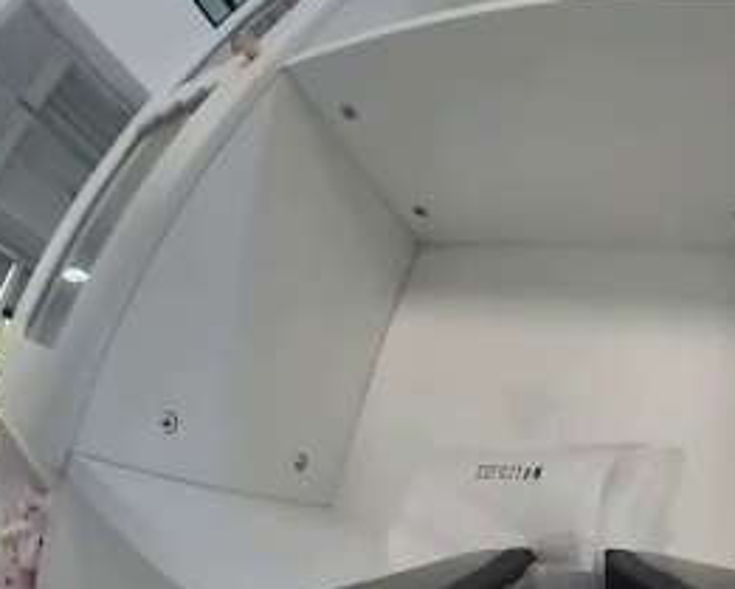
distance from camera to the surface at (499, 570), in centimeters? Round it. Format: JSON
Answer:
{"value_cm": 9}
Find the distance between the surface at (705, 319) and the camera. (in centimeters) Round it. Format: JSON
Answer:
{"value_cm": 27}
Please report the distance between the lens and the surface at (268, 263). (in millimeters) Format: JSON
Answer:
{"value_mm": 367}
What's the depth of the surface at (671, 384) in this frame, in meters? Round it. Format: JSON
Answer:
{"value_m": 0.27}
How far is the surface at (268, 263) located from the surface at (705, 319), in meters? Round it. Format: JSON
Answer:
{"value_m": 0.37}
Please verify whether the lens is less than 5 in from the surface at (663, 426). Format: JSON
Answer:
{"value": false}
